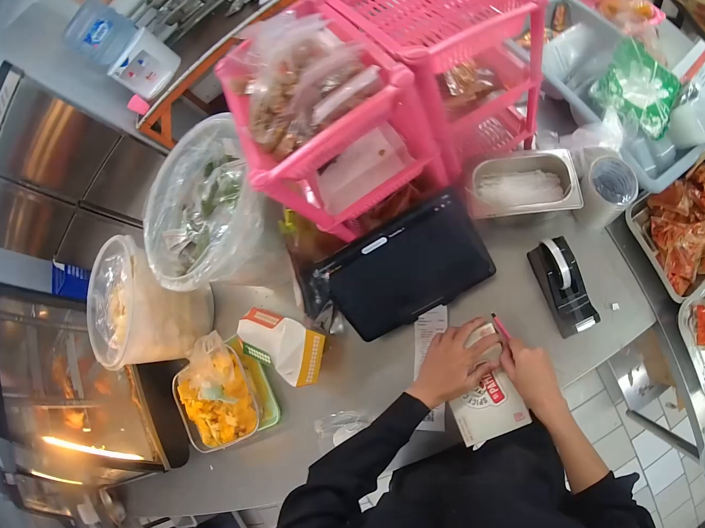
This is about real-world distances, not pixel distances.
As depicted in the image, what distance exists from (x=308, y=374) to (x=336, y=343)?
0.335 ft

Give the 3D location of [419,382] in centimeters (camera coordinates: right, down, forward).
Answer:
(9.3, 17.3, 45.2)

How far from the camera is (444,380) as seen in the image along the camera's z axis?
0.440m

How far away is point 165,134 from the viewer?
1357 millimetres

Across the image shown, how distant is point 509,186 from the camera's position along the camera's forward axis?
475 mm

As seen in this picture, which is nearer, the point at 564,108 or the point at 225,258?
the point at 225,258

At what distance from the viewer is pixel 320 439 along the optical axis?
53.6 centimetres

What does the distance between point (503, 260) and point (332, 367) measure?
380 millimetres

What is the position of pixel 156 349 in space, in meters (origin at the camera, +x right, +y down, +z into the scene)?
(-0.436, 0.180, 0.615)

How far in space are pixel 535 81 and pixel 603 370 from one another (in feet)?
3.772

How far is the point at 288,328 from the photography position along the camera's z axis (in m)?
0.622

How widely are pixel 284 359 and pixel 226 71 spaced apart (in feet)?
1.688

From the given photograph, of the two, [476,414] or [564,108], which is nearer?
[476,414]

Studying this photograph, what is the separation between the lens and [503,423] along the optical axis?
0.417 metres

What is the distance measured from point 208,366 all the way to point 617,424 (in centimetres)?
144.8

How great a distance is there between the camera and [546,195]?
44.4 centimetres

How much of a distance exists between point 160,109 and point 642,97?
68.34 inches

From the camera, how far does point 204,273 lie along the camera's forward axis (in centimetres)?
45.8

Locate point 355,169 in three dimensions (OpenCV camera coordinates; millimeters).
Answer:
(2, -145, 495)

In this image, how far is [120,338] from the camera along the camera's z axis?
589 mm
